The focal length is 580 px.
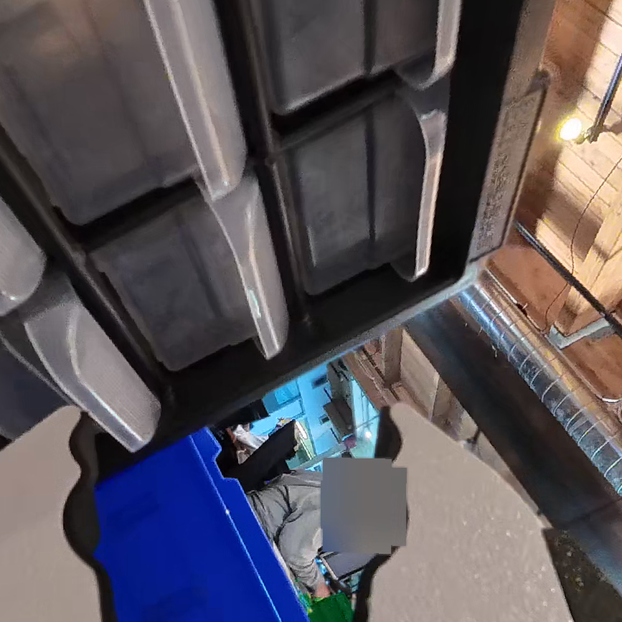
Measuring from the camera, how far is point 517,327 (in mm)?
4192

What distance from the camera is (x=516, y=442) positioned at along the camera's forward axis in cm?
434.0

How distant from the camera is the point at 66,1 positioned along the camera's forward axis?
94mm

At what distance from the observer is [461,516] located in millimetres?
90

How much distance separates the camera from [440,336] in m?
4.96

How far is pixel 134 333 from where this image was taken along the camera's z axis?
0.15 metres

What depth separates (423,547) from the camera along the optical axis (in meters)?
0.08

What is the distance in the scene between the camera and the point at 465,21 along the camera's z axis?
132mm

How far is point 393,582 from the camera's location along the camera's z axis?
75mm
